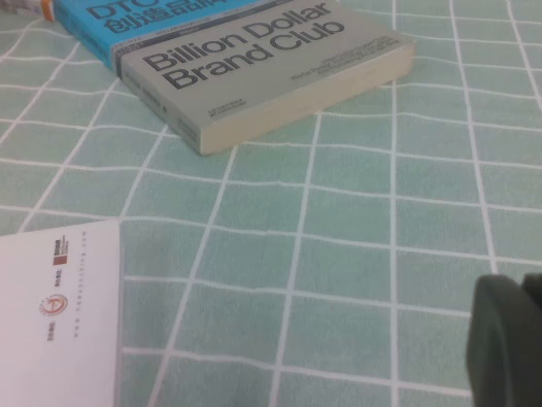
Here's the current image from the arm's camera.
[INFO] straight-line distance the surface at (246, 188) to the surface at (358, 67) (millimetres): 127
[INFO] camera depth of the surface at (108, 266) (millimetres): 293
[INFO] measured depth of the surface at (474, 73) (millimetres): 450
[INFO] distance the surface at (474, 73) to the surface at (117, 10) (millimetres): 272
